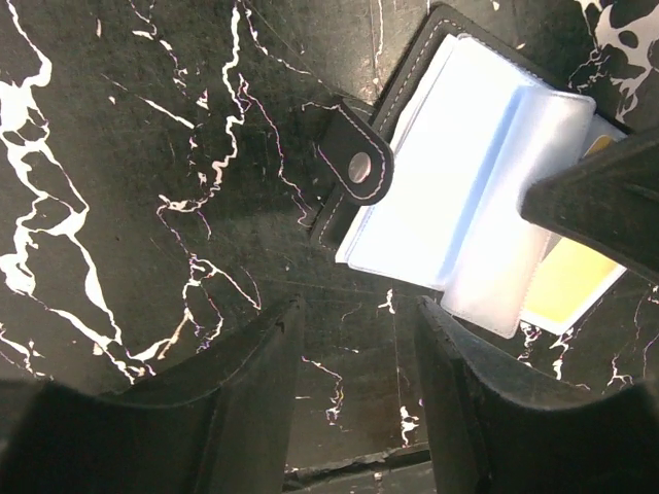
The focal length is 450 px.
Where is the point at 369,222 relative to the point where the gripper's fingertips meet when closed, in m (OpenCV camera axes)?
(0.007, -0.029, 0.031)

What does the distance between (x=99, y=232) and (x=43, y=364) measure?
0.279ft

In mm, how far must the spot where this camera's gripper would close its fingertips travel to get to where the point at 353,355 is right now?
98

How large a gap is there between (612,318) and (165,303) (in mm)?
242

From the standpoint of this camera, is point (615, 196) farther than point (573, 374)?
No

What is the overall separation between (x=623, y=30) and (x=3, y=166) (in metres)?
0.23

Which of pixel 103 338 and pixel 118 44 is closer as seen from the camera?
pixel 118 44

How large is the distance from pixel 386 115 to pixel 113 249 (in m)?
0.12

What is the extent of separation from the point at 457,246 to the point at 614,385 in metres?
0.19

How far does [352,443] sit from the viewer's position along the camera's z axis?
0.28 meters

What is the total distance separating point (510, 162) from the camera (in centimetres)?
16.4

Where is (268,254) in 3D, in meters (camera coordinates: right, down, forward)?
(-0.026, 0.003, 0.197)

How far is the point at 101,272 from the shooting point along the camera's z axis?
0.19 metres

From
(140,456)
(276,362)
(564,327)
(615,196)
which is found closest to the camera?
(140,456)

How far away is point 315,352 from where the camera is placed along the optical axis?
9.21 inches

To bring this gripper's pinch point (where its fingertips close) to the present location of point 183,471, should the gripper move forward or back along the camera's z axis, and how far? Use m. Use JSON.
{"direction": "back", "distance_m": 0.092}

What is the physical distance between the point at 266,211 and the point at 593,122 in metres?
0.14

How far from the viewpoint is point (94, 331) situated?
21.2 cm

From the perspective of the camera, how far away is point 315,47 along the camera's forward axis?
0.499 feet

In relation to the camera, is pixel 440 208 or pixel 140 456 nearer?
pixel 140 456

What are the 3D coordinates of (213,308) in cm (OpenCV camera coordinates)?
(-5.3, 2.9, 21.1)

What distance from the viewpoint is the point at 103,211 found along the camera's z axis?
0.586ft

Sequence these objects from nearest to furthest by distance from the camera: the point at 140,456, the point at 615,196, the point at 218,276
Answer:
1. the point at 140,456
2. the point at 615,196
3. the point at 218,276

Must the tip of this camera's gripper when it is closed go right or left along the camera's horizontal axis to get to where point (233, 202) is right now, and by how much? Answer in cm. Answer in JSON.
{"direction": "left", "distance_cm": 4.7}

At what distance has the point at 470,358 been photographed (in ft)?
0.29

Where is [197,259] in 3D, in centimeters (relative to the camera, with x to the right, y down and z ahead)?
(-5.6, 0.6, 19.5)

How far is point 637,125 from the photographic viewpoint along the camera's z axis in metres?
0.18
